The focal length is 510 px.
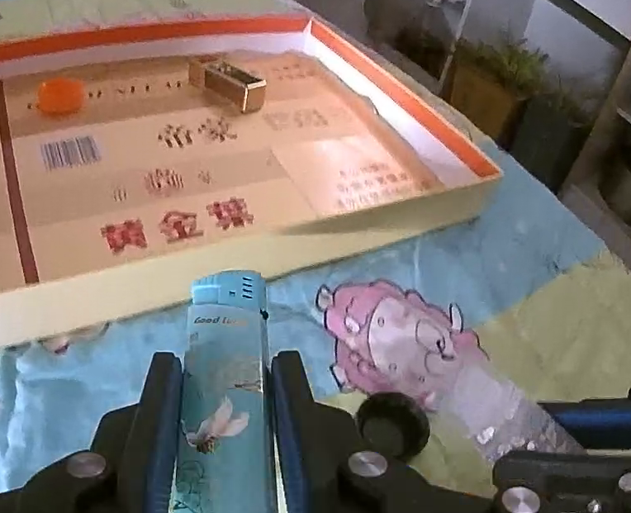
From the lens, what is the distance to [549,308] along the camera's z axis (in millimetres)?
268

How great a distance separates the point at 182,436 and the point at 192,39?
0.331 meters

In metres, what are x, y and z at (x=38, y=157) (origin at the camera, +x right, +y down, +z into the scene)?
(-0.150, -0.054, 0.245)

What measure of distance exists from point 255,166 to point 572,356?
0.678 ft

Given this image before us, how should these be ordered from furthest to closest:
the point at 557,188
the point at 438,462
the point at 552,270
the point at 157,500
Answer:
1. the point at 557,188
2. the point at 552,270
3. the point at 438,462
4. the point at 157,500

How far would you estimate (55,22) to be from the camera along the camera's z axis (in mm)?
381

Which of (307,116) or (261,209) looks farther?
(307,116)

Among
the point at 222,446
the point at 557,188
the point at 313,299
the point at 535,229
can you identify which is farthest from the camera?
the point at 557,188

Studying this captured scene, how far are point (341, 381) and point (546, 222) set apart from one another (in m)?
0.209

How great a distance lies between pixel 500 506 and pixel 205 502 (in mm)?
60

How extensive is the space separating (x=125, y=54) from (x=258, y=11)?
0.659ft

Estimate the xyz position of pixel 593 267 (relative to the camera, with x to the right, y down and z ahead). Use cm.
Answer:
(19.0, 0.9, 30.7)

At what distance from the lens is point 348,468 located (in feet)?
0.262

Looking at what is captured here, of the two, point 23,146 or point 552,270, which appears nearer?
point 23,146

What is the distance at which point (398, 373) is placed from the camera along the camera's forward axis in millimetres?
214

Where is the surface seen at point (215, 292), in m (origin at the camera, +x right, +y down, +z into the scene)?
(-0.026, 0.010, 0.133)

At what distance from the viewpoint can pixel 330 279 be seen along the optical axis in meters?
0.239

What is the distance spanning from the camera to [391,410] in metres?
0.190

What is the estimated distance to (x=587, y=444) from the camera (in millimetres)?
156

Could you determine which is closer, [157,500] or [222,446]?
[157,500]

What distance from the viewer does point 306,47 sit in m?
0.413

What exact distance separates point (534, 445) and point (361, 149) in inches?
8.74

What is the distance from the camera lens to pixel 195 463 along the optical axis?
104mm
